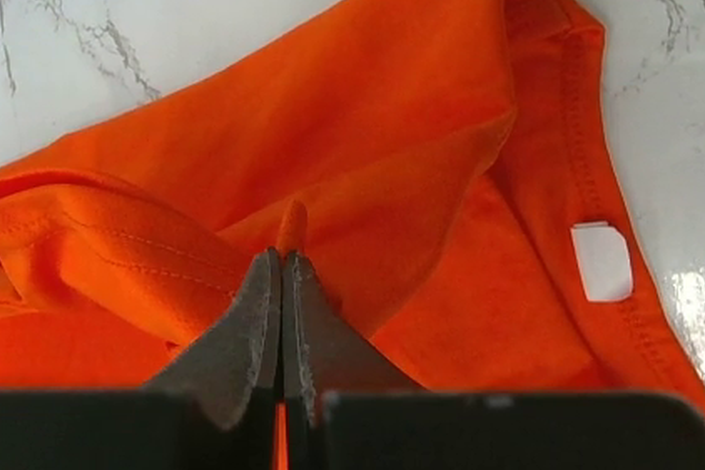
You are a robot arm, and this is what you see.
Query: Looking at this image, is the orange cloth at (426, 116) placed to the right or the left of the small white tag at (602, 250)? Return JSON.
Result: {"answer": "left"}
Query: Compared to the orange cloth at (426, 116), which way vertically is the small white tag at (602, 250) in the image, down or up? Return JSON.
Result: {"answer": "down"}
